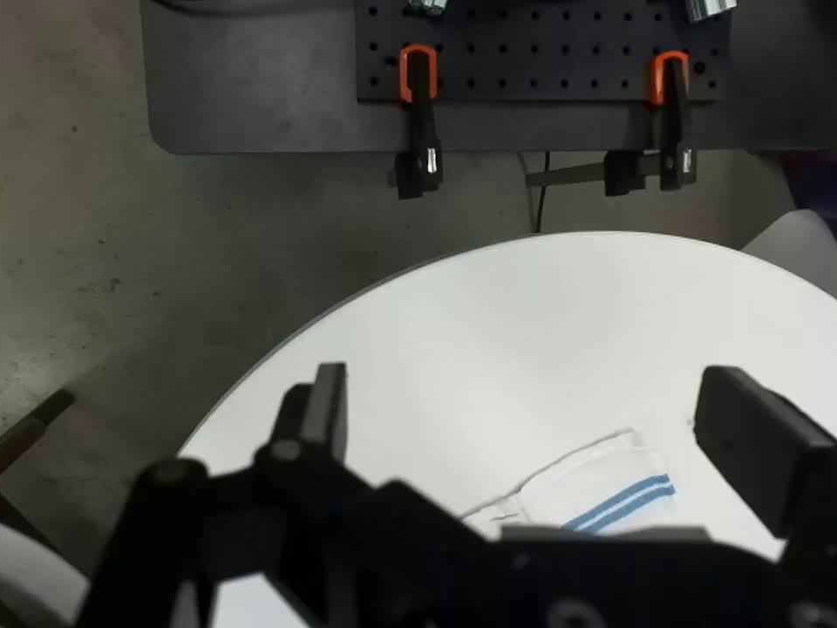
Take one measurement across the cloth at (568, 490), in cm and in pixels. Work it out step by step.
Actual size ≈ 18.4 cm
Edge pixels: (476, 507), (666, 473)
Size in pixels = √((666 - 476)² + (507 - 473)²) = 193 px
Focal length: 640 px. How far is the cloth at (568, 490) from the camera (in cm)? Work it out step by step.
Distance = focal length × actual size / size in pixels = 640 × 18.4 / 193 = 61.0 cm
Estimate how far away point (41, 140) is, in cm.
117.5
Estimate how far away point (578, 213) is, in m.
1.349
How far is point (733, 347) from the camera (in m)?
0.591
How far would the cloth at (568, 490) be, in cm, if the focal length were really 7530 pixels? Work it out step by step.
Distance = focal length × actual size / size in pixels = 7530 × 18.4 / 193 = 717.9 cm
